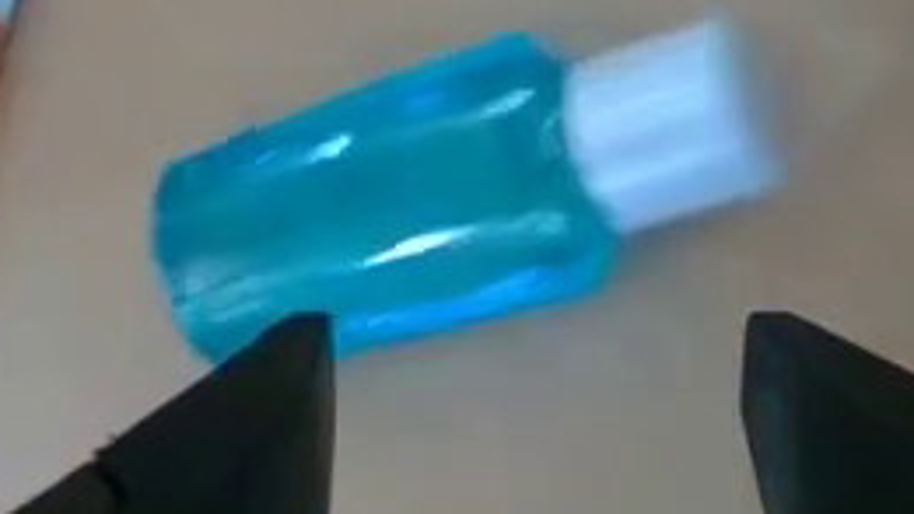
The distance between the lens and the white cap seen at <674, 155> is 13.4 centimetres.
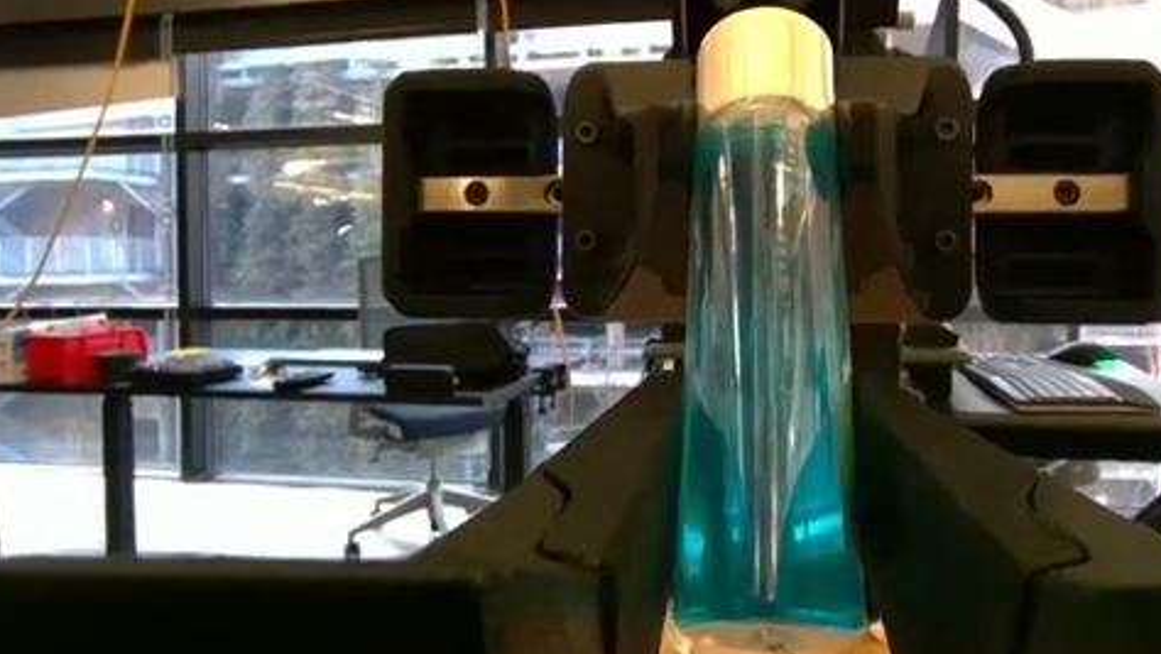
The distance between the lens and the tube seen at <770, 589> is 8.0 centimetres.
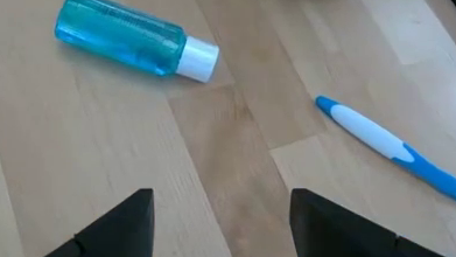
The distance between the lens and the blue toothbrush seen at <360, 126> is 23.9 centimetres.
